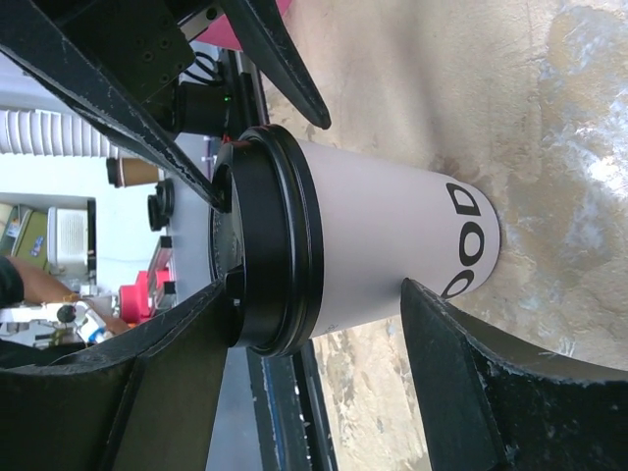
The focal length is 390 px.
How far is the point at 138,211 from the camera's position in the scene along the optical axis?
239.1 cm

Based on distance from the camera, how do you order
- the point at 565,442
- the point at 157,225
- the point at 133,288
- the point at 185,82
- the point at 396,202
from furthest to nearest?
the point at 133,288, the point at 157,225, the point at 185,82, the point at 396,202, the point at 565,442

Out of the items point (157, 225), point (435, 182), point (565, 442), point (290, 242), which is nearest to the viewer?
point (565, 442)

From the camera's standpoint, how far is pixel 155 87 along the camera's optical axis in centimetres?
18.9

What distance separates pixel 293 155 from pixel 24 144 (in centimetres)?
85.4

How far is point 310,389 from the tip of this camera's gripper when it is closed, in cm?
23.4

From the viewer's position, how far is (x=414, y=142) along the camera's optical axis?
23.1 cm

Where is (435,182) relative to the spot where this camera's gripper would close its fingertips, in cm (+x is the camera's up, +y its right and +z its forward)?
(4.4, 5.2, 2.1)

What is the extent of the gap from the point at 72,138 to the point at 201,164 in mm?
358

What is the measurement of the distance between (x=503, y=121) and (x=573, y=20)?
4.5 cm

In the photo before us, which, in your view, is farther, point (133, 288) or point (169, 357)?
point (133, 288)

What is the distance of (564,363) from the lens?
0.225ft

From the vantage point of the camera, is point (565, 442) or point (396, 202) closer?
point (565, 442)

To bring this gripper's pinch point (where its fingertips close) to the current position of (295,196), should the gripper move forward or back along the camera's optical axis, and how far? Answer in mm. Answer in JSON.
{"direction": "back", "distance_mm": 28}

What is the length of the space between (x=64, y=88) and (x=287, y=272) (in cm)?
10.0

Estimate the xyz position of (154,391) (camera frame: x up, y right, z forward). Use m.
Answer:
(-0.030, -0.034, 0.077)

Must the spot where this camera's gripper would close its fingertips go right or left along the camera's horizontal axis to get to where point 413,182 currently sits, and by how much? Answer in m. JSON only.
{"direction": "right", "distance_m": 0.040}

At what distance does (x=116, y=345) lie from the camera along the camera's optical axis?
84 millimetres

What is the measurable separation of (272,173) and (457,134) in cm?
12.2

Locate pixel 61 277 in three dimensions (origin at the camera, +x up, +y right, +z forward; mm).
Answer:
(-208, -1517, 2225)

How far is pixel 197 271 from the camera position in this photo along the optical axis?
66.8cm

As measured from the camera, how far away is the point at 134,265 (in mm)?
2329

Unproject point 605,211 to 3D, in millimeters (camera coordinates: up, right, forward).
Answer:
(11, 107, 144)

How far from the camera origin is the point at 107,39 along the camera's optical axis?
0.16 metres

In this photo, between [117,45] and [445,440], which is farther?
[117,45]

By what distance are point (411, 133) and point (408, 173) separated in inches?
3.08

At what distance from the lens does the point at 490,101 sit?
186 mm
